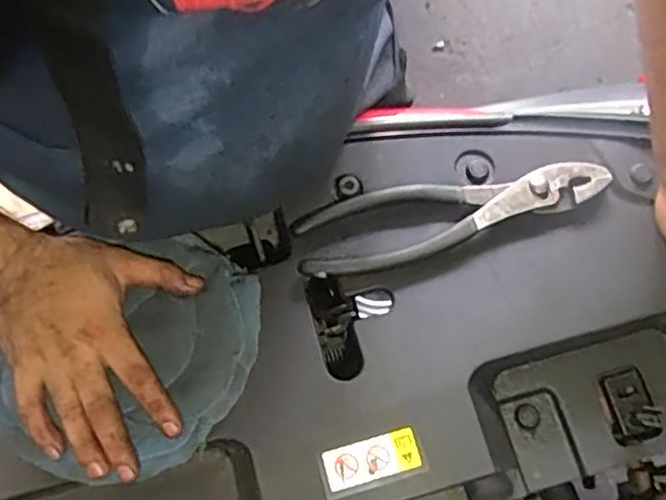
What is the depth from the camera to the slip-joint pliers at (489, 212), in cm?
50.2
